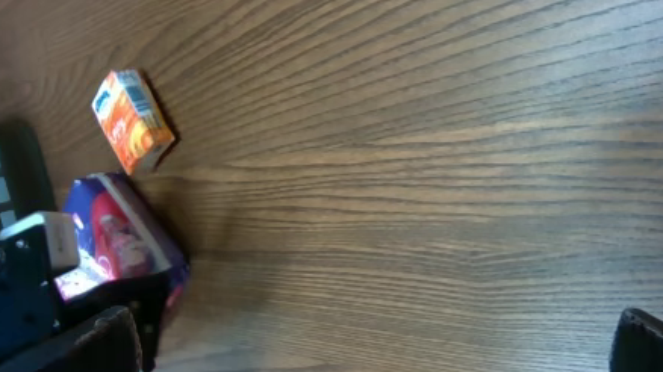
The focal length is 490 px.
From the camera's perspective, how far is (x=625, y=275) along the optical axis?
0.238m

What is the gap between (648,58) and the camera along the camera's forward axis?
208 millimetres

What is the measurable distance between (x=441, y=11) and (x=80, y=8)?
0.367 meters

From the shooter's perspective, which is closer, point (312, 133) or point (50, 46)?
point (312, 133)

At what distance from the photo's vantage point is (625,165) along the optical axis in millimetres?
226

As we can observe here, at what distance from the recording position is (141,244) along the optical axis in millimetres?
438

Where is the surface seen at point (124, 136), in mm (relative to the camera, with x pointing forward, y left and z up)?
(418, 169, 41)

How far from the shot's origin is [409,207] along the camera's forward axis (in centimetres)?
30.5

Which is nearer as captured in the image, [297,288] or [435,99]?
[435,99]

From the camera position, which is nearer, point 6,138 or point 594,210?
point 594,210

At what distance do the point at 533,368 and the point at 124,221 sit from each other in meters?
0.345

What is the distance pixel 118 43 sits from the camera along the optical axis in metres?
0.445

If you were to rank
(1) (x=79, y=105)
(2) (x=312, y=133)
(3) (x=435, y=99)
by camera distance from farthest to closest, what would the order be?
(1) (x=79, y=105)
(2) (x=312, y=133)
(3) (x=435, y=99)

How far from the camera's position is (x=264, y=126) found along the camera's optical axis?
14.27 inches

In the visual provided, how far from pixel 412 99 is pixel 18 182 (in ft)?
1.547

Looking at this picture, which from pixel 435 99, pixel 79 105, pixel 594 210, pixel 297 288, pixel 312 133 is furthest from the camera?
pixel 79 105

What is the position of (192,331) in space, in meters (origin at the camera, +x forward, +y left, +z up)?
(0.484, 0.129, -0.137)

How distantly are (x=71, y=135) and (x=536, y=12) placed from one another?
479 mm

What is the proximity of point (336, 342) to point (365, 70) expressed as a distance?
202 millimetres

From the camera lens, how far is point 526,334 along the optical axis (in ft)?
0.917

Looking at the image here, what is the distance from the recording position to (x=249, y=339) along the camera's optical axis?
435 mm

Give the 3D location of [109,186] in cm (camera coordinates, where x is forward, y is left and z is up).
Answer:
(45.8, 19.7, 0.0)

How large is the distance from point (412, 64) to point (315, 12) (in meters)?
0.077
